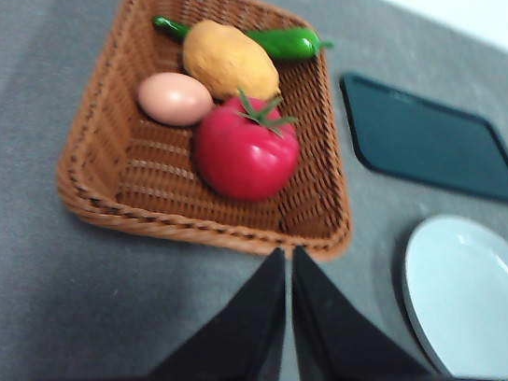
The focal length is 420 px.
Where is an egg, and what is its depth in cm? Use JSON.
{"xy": [175, 98], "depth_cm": 33.7}
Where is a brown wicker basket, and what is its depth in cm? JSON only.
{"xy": [96, 171], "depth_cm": 27.7}
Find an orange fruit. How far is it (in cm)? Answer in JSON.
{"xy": [231, 59], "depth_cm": 36.7}
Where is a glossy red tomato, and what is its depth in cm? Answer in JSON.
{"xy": [246, 154], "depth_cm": 29.5}
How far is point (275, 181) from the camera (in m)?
0.308
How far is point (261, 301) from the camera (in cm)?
9.0
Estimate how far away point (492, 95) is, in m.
0.732
